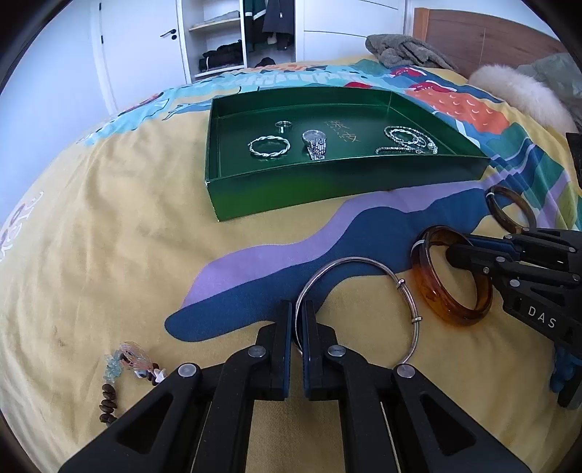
<question>If I'm looking through this camera, how far away is point (177, 81)? Use millimetres. Roughly is fine.</question>
<answer>1371 mm.</answer>
<question>ok so point (257, 411) and point (318, 299), which one is further away from the camera in this shot</question>
<answer>Point (318, 299).</answer>
<question>How far away does point (217, 376) sit from the point where this was shot? Use millimetres. Roughly is fine.</question>
<answer>64 mm.</answer>
<question>which is deeper point (450, 282) or point (157, 182)</question>
<answer>Point (157, 182).</answer>
<question>What depth does the camera see point (403, 102) at? Use millimetres. Roughly is fine.</question>
<answer>282 mm.</answer>
